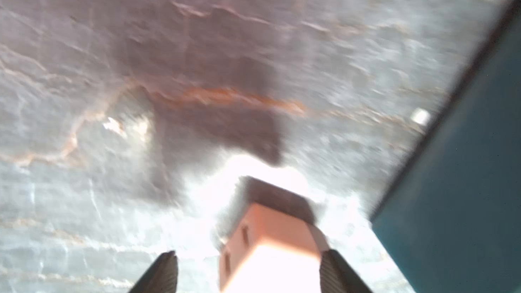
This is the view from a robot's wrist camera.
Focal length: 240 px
1. Suppose you drive the end effector forward by 2 centimeters. Would you still come up short of the pinkish-tan cube-shaped plastic plug?
no
2. For the pinkish-tan cube-shaped plastic plug, what's the left/right correction for the gripper?
1.0 centimeters to the right
